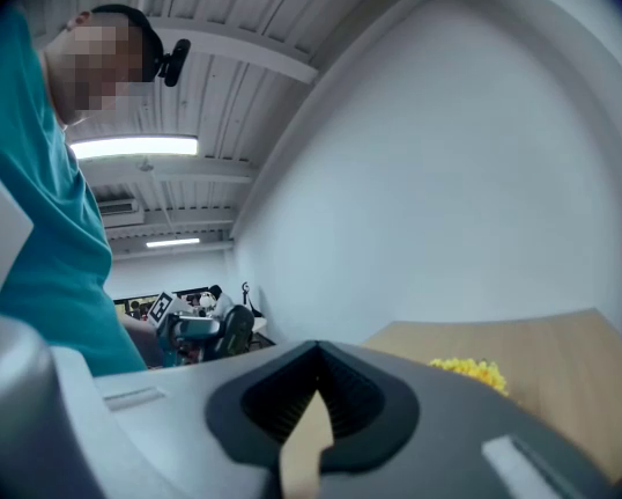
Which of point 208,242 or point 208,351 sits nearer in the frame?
point 208,351

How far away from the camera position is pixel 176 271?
406.9 centimetres

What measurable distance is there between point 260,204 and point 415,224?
2.209 metres

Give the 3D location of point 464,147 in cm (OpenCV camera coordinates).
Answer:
(67.8, -47.0, 56.7)

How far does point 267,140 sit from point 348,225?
1.734 m

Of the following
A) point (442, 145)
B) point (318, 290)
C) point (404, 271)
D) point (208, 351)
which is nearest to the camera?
point (208, 351)

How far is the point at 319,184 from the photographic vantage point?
4.666 ft

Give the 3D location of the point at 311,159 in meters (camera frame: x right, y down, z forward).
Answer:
(0.002, -0.808, 1.479)

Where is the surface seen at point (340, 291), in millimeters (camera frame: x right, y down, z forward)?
(231, 326, 1330)

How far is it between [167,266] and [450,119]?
575.0cm

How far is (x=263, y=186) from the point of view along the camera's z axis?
2.412 meters

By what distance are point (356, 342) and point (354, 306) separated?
0.299 metres

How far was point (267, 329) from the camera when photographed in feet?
9.583

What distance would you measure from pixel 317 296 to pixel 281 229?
0.912 m

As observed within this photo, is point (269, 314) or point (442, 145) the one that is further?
point (269, 314)

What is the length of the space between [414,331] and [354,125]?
1.314 m

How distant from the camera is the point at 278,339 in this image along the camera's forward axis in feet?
8.516

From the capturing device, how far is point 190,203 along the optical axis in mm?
3185

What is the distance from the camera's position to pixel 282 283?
2.176 meters

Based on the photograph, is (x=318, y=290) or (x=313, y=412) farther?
(x=318, y=290)

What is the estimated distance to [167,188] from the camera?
248.1 centimetres

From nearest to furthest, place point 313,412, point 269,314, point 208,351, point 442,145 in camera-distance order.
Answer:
point 208,351, point 313,412, point 442,145, point 269,314

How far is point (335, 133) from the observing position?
3.968 feet
